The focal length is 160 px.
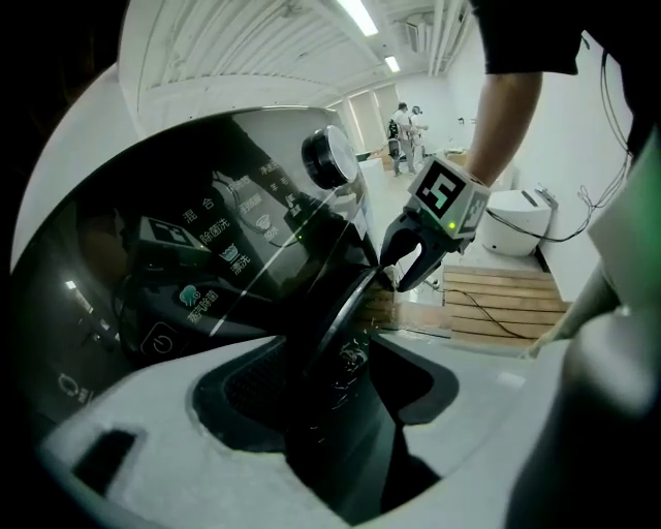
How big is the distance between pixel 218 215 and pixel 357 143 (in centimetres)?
621.1

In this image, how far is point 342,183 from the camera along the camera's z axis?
0.509ft

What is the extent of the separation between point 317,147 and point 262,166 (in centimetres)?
6.7

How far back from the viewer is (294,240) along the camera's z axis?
0.374 feet

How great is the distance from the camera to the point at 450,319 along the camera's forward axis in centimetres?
75.5

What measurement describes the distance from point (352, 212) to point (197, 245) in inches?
6.83

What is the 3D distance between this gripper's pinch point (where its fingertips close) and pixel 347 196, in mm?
155

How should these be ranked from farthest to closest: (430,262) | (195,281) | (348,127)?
1. (348,127)
2. (430,262)
3. (195,281)

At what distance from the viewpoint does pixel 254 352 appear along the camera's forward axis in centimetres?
6.3

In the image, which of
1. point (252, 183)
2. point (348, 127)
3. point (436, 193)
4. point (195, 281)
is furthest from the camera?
point (348, 127)

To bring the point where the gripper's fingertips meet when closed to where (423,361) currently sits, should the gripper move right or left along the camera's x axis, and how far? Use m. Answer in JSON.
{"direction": "right", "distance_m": 0.035}

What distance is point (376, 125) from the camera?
13.189 ft

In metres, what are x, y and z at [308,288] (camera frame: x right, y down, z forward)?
(-0.019, 0.024, 0.125)

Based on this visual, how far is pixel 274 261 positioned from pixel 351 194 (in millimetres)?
148

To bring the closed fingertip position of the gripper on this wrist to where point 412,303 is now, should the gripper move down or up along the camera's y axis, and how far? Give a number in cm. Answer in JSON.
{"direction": "down", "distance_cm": 21.6}

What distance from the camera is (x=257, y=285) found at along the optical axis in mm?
88

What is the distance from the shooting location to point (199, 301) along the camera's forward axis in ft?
0.199

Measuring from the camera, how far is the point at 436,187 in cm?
16.2

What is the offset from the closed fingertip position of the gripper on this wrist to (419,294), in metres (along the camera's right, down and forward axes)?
(0.620, 0.196, 0.897)

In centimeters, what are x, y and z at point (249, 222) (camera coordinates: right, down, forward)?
(-4.8, -2.2, 8.4)

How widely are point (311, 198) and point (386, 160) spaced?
180.22 inches

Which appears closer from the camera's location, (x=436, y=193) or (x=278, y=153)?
(x=278, y=153)

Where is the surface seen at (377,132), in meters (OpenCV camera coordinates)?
(1.508, -4.186, 4.161)

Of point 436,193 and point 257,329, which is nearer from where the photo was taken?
point 257,329

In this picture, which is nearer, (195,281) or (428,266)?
(195,281)

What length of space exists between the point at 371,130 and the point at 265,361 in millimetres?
6145

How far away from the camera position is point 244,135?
76mm
